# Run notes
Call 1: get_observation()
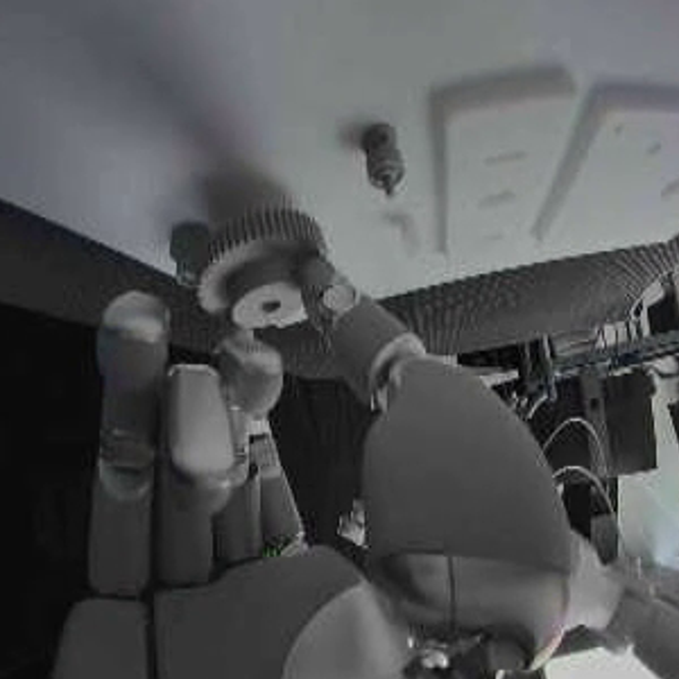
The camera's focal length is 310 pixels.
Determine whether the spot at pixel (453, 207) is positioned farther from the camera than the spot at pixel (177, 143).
yes

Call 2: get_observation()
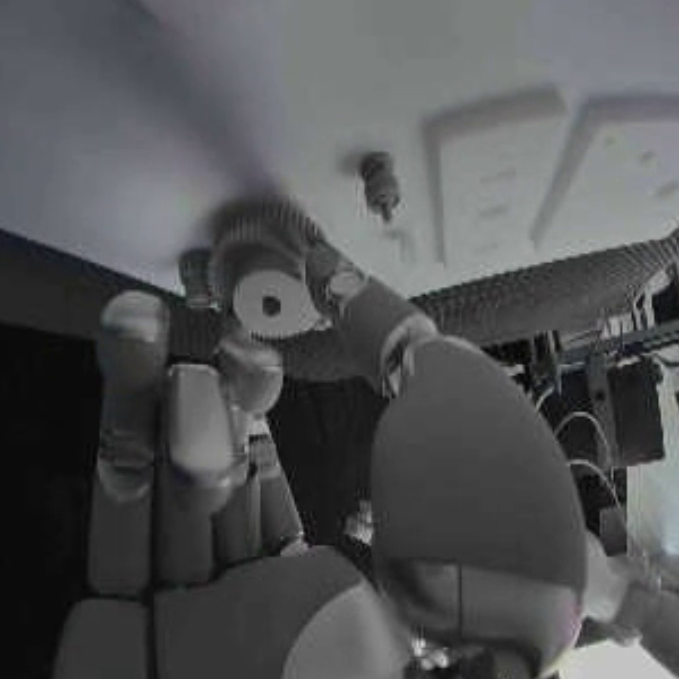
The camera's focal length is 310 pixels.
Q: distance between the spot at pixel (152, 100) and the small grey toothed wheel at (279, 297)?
approx. 8.0 cm

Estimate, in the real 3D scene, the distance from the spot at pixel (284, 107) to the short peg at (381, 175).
approx. 4.0 cm

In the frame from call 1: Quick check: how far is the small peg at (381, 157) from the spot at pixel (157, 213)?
approx. 9.9 cm

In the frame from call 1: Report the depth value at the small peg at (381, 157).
approx. 10.0 cm

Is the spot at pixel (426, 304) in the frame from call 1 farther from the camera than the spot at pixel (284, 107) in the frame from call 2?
yes

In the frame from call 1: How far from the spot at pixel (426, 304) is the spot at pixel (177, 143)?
approx. 26.4 cm

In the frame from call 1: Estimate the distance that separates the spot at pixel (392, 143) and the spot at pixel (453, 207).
approx. 5.4 cm

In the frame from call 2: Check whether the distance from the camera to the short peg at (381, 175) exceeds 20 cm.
no

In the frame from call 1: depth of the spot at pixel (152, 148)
approx. 8.8 cm

